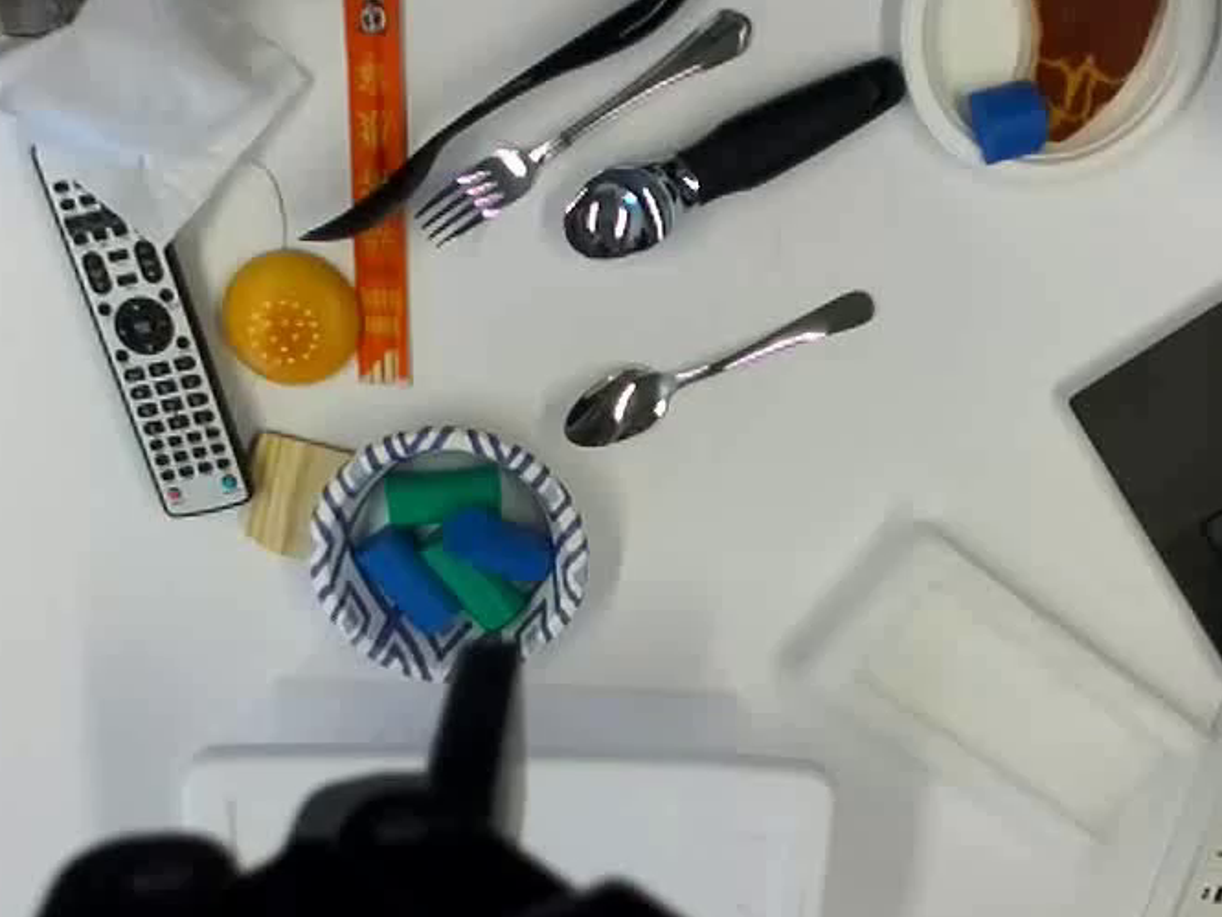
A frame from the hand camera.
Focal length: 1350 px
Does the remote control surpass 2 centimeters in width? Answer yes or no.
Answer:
Yes
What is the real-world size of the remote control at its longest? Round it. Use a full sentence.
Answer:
Measured end to end, the remote control is approximately 17 centimeters.
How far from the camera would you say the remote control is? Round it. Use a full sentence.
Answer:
The depth of the remote control is 69 centimeters.
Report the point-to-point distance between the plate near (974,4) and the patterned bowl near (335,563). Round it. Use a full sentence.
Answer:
The distance from the plate to the patterned bowl is 44 centimeters.
